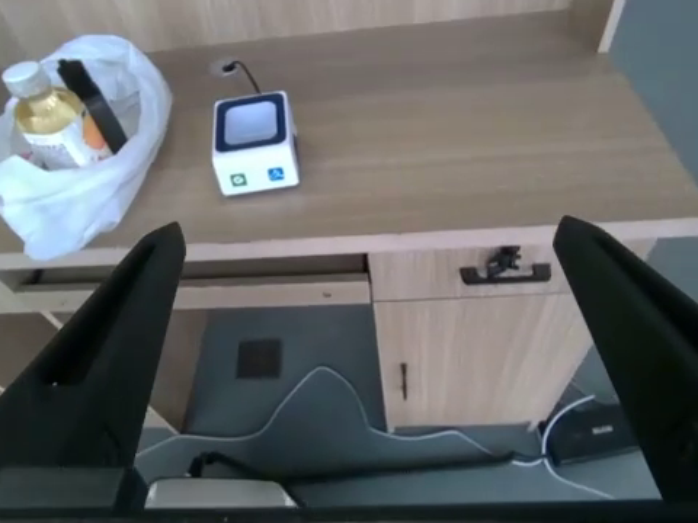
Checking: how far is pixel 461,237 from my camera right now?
Its depth is about 52.7 centimeters.
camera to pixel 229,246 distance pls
51.9 centimeters from the camera.
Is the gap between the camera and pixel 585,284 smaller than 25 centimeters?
Yes.
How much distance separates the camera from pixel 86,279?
Maybe 60.9 centimeters.
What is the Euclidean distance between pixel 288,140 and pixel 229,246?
Looks like 13.9 centimeters.
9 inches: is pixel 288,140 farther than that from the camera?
Yes.
